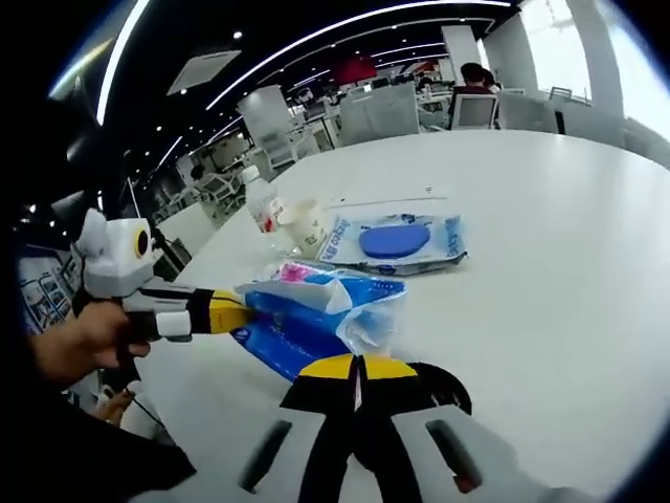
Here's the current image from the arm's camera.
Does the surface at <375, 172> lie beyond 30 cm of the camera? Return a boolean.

true

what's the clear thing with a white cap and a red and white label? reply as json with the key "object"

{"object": "plastic bottle"}

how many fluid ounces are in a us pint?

there are 16 fluid ounces in a us pint.

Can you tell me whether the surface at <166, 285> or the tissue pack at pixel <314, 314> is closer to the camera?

the tissue pack at pixel <314, 314>

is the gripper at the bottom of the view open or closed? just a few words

closed, tips together

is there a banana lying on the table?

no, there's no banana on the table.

